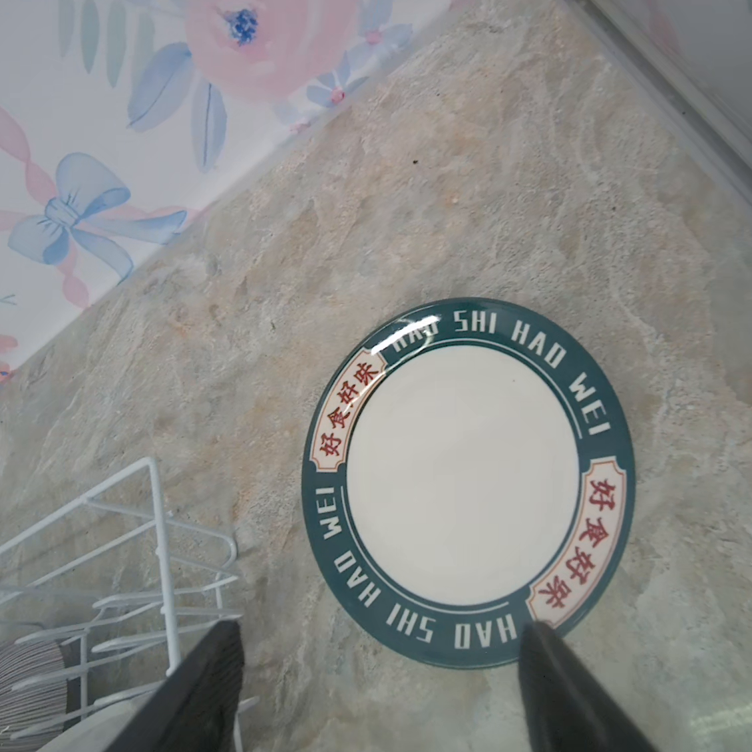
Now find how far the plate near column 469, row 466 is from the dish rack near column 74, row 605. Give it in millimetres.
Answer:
About 385mm.
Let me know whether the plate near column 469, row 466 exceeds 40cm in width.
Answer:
No.
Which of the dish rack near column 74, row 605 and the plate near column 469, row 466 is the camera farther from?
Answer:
The dish rack is further.
